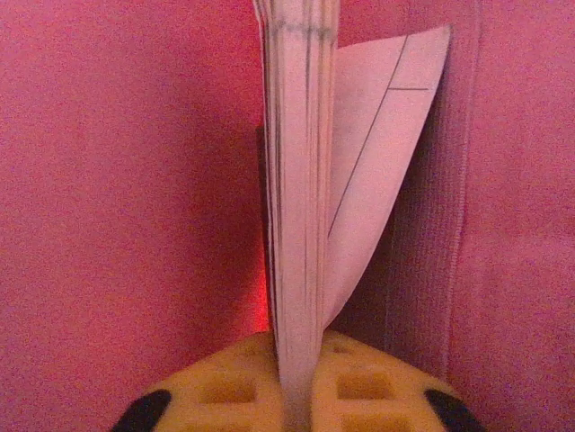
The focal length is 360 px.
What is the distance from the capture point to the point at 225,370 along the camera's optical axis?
70mm

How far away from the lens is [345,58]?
9.4 centimetres

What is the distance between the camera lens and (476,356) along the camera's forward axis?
8.8 cm

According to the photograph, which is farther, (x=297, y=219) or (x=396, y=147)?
(x=396, y=147)

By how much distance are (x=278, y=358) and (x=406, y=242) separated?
0.182 feet

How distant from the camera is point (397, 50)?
0.09 meters

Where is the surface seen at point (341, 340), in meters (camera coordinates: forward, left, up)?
(0.082, -0.013, -0.028)

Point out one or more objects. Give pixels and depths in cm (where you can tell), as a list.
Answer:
- backpack [117,180]
- thin book [301,180]: 6.4 cm

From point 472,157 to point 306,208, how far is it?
0.159ft

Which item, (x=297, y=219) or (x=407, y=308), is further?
(x=407, y=308)

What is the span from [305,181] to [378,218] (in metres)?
0.03

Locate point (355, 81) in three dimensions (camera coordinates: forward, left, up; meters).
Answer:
(0.092, -0.018, 0.036)

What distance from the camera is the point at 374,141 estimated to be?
3.51 inches

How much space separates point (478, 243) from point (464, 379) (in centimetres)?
3.5

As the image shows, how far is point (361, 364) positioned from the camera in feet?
0.23

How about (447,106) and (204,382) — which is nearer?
(204,382)

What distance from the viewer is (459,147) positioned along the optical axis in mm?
89

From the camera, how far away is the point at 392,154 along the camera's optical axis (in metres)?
0.09
